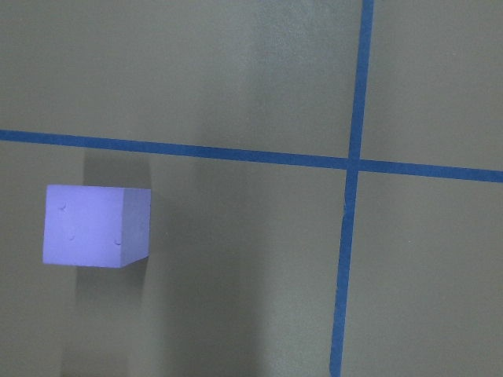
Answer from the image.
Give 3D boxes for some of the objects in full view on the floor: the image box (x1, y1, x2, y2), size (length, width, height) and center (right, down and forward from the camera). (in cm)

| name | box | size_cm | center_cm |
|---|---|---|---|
| purple cube | [43, 185, 151, 268] | [6.5, 6.1, 6.3] | [-12.6, 2.9, 30.9] |

